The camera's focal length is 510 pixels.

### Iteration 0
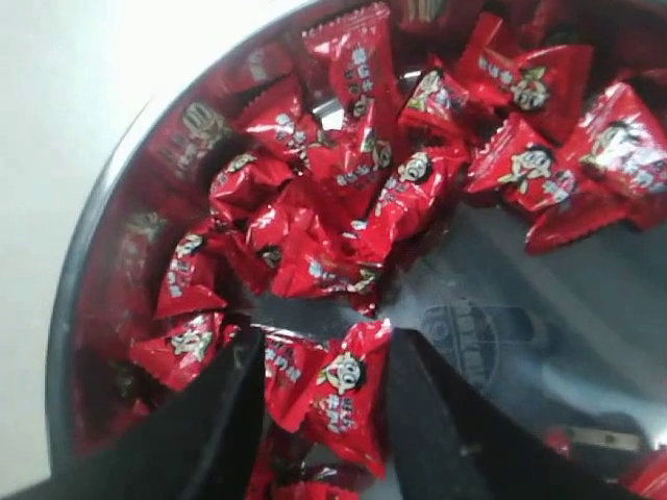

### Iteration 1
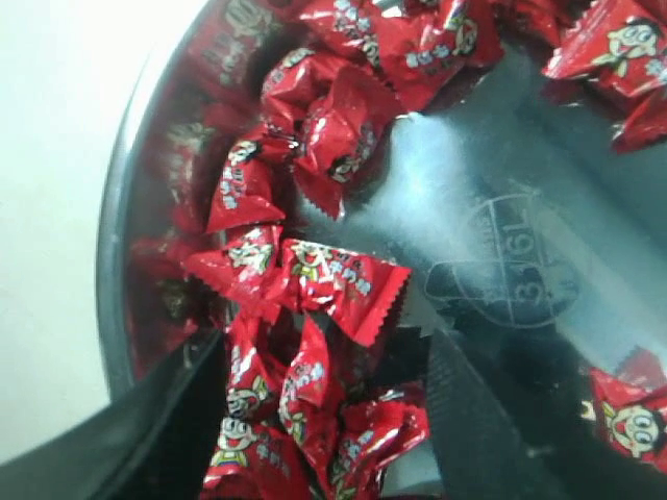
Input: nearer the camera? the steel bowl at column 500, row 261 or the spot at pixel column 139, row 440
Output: the spot at pixel column 139, row 440
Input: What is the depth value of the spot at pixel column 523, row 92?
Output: 15.2 cm
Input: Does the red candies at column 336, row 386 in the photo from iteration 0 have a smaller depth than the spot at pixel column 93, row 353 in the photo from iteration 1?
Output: yes
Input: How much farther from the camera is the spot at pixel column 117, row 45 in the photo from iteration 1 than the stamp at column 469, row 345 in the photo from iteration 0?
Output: 4.8 cm
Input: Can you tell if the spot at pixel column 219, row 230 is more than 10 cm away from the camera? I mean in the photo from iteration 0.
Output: yes
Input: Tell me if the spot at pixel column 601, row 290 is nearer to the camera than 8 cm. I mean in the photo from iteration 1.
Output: no
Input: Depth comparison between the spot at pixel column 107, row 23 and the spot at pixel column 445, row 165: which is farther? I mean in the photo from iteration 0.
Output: the spot at pixel column 107, row 23
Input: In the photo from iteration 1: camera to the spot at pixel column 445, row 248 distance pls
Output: 15.4 cm
